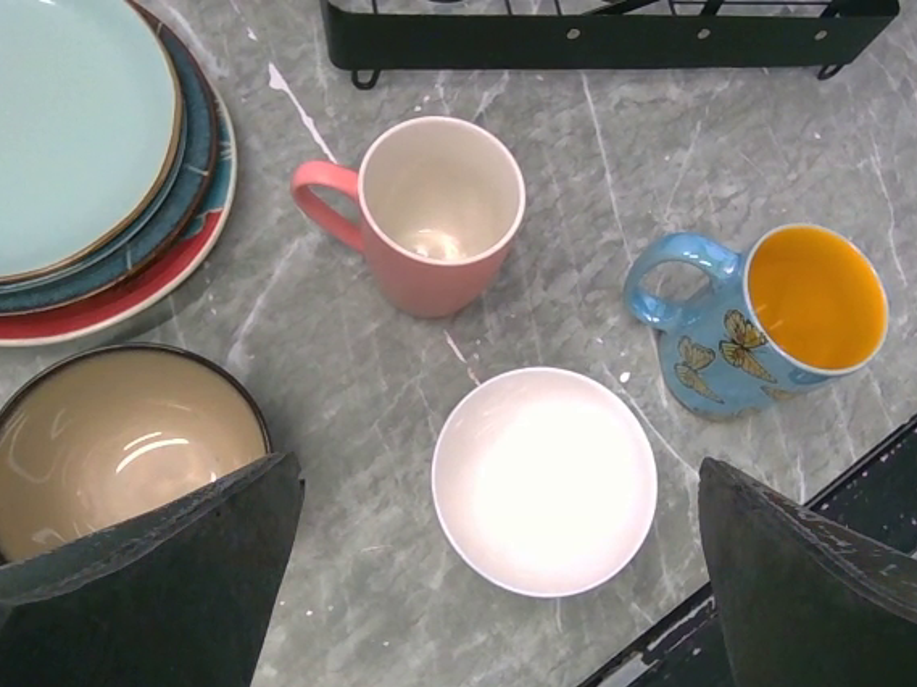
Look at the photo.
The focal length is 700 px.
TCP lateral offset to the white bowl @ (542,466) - right: 1.5 cm
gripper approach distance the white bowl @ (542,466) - 13.3 cm
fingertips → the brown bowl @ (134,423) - 27.4 cm
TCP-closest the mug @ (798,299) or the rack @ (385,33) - the mug
